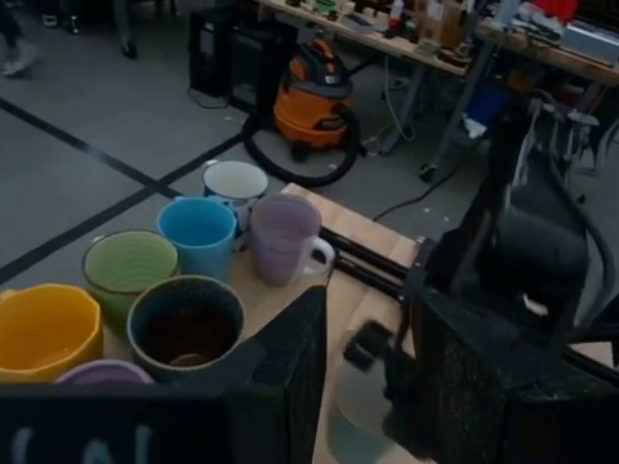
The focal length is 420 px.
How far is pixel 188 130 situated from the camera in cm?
269.6

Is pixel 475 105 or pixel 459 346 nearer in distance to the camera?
pixel 459 346

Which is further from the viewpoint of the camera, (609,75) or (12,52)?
(12,52)

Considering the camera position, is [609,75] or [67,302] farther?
[609,75]

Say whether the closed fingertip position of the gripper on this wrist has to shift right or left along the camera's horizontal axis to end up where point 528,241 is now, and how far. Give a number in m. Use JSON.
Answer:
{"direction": "right", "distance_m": 0.132}

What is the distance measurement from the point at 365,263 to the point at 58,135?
2245mm

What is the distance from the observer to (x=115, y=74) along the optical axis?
3.067 metres

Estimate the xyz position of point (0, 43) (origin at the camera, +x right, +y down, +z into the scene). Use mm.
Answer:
(-2153, -1322, 3064)

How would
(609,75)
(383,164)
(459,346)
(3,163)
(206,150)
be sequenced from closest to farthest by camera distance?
(459,346) → (609,75) → (3,163) → (206,150) → (383,164)

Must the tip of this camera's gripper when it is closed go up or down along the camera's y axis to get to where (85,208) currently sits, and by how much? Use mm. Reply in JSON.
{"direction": "up", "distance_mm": 131}

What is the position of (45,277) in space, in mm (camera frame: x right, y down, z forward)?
(-1024, 179, 1686)

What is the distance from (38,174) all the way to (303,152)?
4.692 ft

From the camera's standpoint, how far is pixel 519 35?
209.4 centimetres

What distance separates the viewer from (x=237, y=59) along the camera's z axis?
2.859 m

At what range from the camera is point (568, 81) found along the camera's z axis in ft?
7.964

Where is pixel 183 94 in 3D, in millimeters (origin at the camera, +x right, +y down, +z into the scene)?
(-885, -973, 3028)

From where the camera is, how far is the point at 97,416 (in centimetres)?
3.5

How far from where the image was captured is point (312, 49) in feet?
8.350

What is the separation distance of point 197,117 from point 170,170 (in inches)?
25.45

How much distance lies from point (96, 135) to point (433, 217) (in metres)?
2.014

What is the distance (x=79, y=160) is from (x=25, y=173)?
0.816 ft

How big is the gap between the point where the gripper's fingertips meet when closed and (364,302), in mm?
674

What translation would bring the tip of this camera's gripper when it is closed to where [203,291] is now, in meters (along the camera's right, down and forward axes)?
(-0.120, 0.038, 0.305)

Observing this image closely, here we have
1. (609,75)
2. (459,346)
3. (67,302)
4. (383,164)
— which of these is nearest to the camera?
(459,346)

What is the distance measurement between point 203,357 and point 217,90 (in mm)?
2907

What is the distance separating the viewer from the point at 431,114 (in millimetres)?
3463

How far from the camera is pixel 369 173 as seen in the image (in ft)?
8.796
